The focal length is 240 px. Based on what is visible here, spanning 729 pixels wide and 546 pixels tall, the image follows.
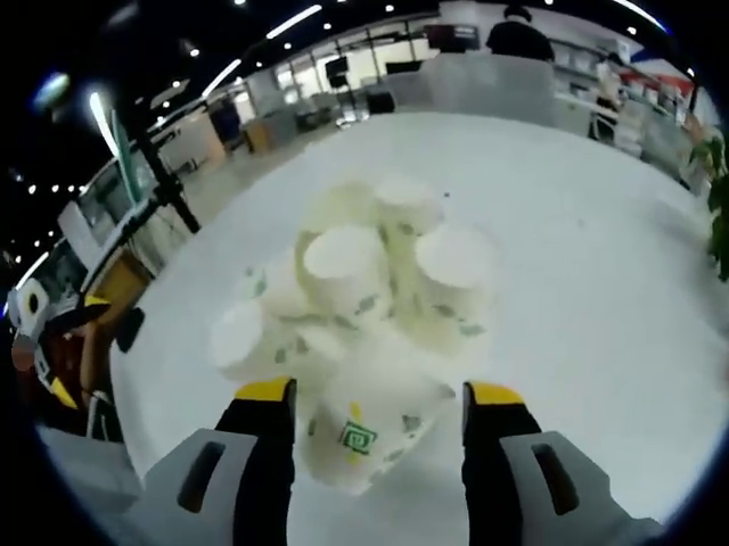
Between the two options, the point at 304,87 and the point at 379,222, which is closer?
the point at 379,222

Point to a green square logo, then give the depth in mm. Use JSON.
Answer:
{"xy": [354, 436], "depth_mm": 97}

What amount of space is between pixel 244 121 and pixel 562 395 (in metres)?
5.94

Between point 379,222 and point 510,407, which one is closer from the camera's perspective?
point 510,407

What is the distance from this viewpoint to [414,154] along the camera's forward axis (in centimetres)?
43.9

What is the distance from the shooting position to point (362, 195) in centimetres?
19.2

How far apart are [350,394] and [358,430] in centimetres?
1.9

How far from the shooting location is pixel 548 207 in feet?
0.85

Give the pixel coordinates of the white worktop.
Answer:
(592, 284)

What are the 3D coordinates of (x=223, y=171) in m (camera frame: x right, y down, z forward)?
(-3.336, -2.327, 4.161)

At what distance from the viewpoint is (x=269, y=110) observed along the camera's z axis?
383.9 centimetres

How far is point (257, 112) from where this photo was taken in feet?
12.38

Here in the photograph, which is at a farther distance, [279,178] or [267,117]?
[267,117]

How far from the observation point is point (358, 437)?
97 millimetres

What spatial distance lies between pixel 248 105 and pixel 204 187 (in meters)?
2.01

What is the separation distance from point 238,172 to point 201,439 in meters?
4.93

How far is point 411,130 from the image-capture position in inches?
22.69

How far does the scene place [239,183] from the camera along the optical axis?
3250 millimetres

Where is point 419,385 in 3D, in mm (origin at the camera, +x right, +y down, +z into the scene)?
(21, 53, 108)
